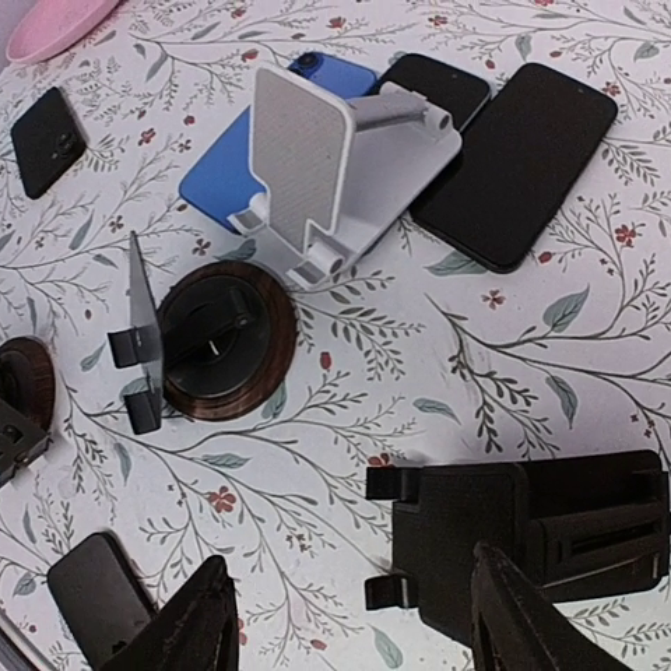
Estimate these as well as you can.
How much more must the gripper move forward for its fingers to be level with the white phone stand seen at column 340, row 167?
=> About 13.5cm.
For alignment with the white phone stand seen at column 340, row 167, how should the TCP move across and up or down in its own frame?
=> Left: 0.3cm / up: 6.9cm.
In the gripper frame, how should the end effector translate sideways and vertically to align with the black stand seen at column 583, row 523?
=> Right: 8.5cm / down: 3.9cm.
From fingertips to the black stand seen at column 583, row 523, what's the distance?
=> About 10.3cm.
